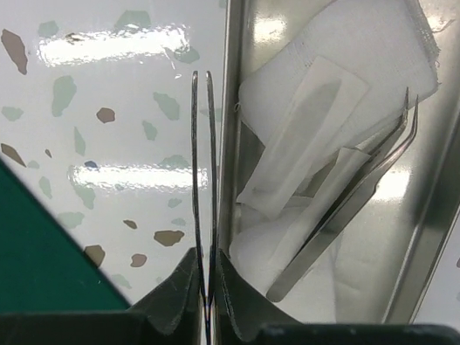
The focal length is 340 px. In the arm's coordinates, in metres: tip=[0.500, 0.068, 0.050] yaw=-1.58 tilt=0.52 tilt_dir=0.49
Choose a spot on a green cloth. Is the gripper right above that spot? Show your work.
Green cloth: at (0, 257)
Going straight down, the gripper lands at: (222, 228)
Gap right in the picture ≈ -0.165 m
Gap up in the picture ≈ -0.049 m
Picture right, in the arm's axes = (cos(yaw), sin(yaw)) = (cos(-1.58), sin(-1.58)) = (-0.009, -1.000)
Picture up, in the arm's axes = (-sin(yaw), cos(yaw)) = (1.000, -0.009)
Move = gap right * picture right + gap up * picture up = -0.165 * (-0.009, -1.000) + (-0.049) * (1.000, -0.009) = (-0.048, 0.165) m
New position = tip + move = (0.500, 0.068) + (-0.048, 0.165) = (0.452, 0.233) m
Length of the move = sqrt((-0.048)^2 + 0.165^2) = 0.172 m
Lined up (within 0.02 m)? 0.172 >= 0.02, so no
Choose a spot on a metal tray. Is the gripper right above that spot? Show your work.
Metal tray: at (394, 240)
Going straight down, the gripper lands at: (222, 228)
Gap right in the picture ≈ 0.082 m
Gap up in the picture ≈ 0.000 m
Picture right, in the arm's axes = (cos(yaw), sin(yaw)) = (cos(-1.58), sin(-1.58)) = (-0.009, -1.000)
Picture up, in the arm's axes = (-sin(yaw), cos(yaw)) = (1.000, -0.009)
Move = gap right * picture right + gap up * picture up = 0.082 * (-0.009, -1.000) + 0.000 * (1.000, -0.009) = (-0.001, -0.082) m
New position = tip + move = (0.500, 0.068) + (-0.001, -0.082) = (0.499, -0.014) m
Length of the move = sqrt((-0.001)^2 + (-0.082)^2) = 0.082 m
Lined up (within 0.02 m)? 0.082 >= 0.02, so no
